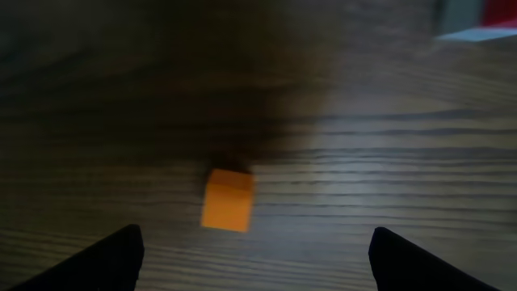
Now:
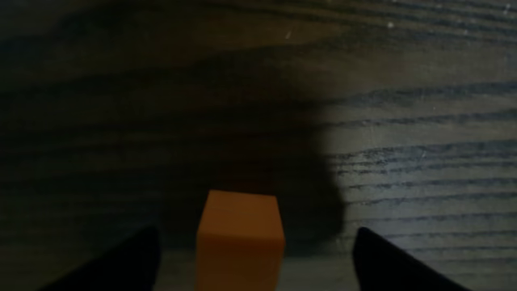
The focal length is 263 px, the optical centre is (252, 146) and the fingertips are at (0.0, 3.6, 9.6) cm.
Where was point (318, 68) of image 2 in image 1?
[278, 99]
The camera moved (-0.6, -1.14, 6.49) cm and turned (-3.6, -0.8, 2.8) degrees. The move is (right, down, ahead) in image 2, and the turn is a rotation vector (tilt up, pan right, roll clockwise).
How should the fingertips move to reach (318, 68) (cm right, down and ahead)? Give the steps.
Same point in image 1: (278, 99)
Lens distortion: small
Corrected for the turn = (278, 99) rotated by (3.6, 0.8, -2.8) degrees = (279, 80)
Disparity in x = 279 - 318 = -39 px
Pixels from centre = 279 - 252 = 27 px
Depth = (focal length * move right - pixels from centre * move ahead) / disparity = (263 * (-0.6) - 27 * 6.49) / (-39) = (-157.8 - 175.23) / (-39) = -333.03 / (-39) = 8.5 cm
Right of the camera = (x - centre x) * depth / focal length = (318 - 252) * 8.5 / 263 = 2.1 cm
Down from the camera = (y - centre y) * depth / focal length = (68 - 146) * 8.5 / 263 = -2.5 cm
Offset = (right, down, depth) - fingertips = (2.1, -2.5, 8.5) - (0.0, 3.6, 9.6) = (2.1, -6.1, -1.1) cm
Would the fingertips close on that exact spot? no
